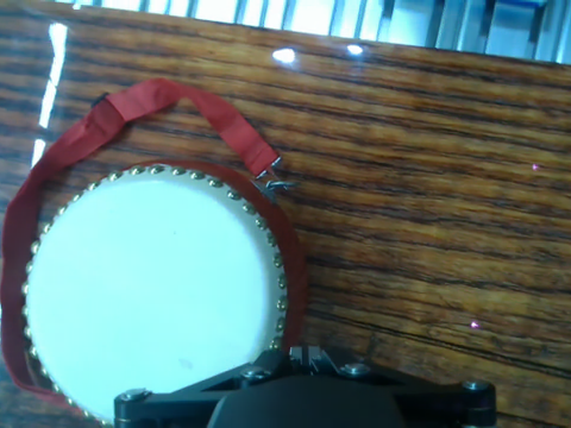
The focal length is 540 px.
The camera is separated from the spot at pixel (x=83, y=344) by 0.33 meters.
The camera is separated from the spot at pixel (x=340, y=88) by 0.44 meters.
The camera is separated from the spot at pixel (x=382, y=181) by 0.43 meters.
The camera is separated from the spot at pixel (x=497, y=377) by 0.42 meters.
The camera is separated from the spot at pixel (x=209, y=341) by 0.32 meters.
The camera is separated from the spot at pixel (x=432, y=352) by 0.43 meters.
